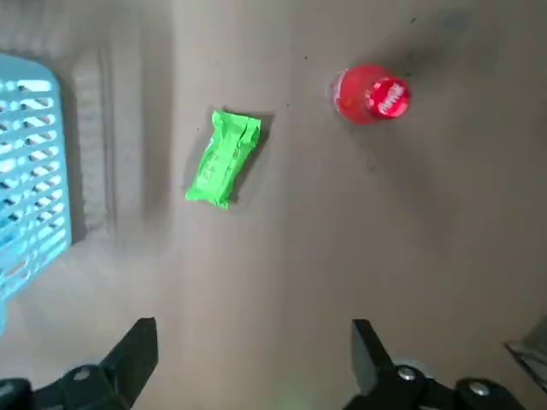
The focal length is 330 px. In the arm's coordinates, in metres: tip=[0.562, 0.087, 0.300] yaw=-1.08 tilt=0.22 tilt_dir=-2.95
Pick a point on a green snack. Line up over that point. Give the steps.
Green snack: at (223, 157)
Spot straight below the gripper: (282, 177)
Gap right in the image ≈ -0.068 m
Gap up in the image ≈ 0.033 m
Image right, in the arm's axes = (cos(yaw), sin(yaw)) = (cos(-1.08), sin(-1.08)) = (0.471, -0.882)
Image up, in the arm's axes = (-sin(yaw), cos(yaw)) = (0.882, 0.471)
Move = gap right · image right + gap up · image up = -0.068 · (0.471, -0.882) + 0.033 · (0.882, 0.471) = (-0.003, 0.076) m
Goal = tip + move = (0.562, 0.087) + (-0.003, 0.076) = (0.559, 0.163) m
Distance to move = √((-0.003)² + 0.076²) = 0.076 m
Lined up before moving (within 0.02 m)? 0.076 ≥ 0.02, so no
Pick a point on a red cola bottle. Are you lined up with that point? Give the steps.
Red cola bottle: at (372, 95)
Spot straight below the gripper: (282, 177)
Gap right in the image ≈ 0.069 m
Gap up in the image ≈ 0.101 m
Image right, in the arm's axes = (cos(yaw), sin(yaw)) = (cos(-1.08), sin(-1.08)) = (0.471, -0.882)
Image up, in the arm's axes = (-sin(yaw), cos(yaw)) = (0.882, 0.471)
Move = gap right · image right + gap up · image up = 0.069 · (0.471, -0.882) + 0.101 · (0.882, 0.471) = (0.122, -0.013) m
Goal = tip + move = (0.562, 0.087) + (0.122, -0.013) = (0.684, 0.074) m
Distance to move = √(0.122² + (-0.013)²) = 0.123 m
Lined up (within 0.02 m)? 0.123 ≥ 0.02, so no
